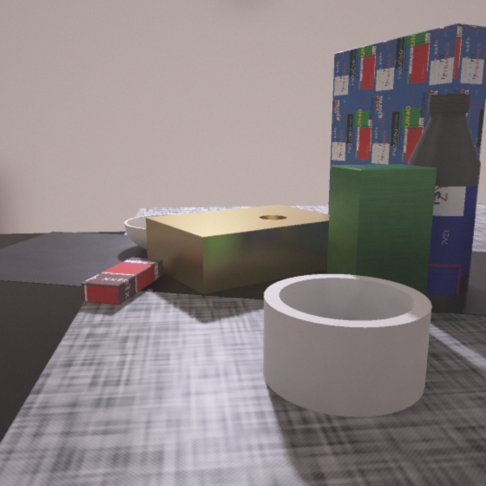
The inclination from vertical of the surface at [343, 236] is 0°.
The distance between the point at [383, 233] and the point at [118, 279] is 22.2 cm.
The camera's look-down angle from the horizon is 12°.
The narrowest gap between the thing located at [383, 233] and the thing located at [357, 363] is 1.0 cm.
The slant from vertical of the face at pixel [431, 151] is 23°.
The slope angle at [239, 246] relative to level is 90°.
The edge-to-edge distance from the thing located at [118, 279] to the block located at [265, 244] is 0.4 cm.
